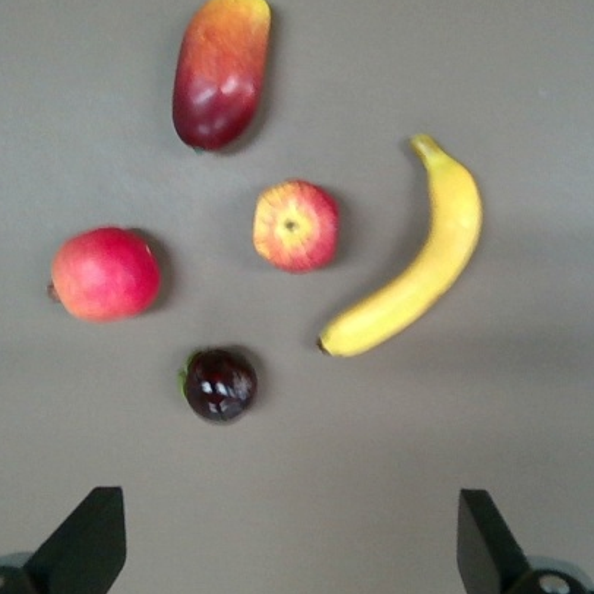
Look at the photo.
Query: If the box drawn around the dark plum-like fruit at (220, 384) is expanded until it covers the curved yellow banana at (417, 262) too, which vertical edge of the box stays where it was, the left or right one?
Result: left
Query: In the camera view, is neither 'the gripper is left of the dark plum-like fruit at (220, 384)' nor 'the dark plum-like fruit at (220, 384) is right of the gripper' false?
Result: no
Query: With pixel x increasing to the right, is the image centre's x minus the larger pinkish-red round fruit at (106, 274)'s x-coordinate positive or negative?
Result: positive
Query: If the camera were rotated 180 degrees about its viewing axis, would the larger pinkish-red round fruit at (106, 274) appear to the right of the gripper?
Result: yes
Query: If the photo were cut vertically halfway between the apple at (294, 226) and the curved yellow banana at (417, 262), would the curved yellow banana at (417, 262) be on the right or left piece?
Result: right
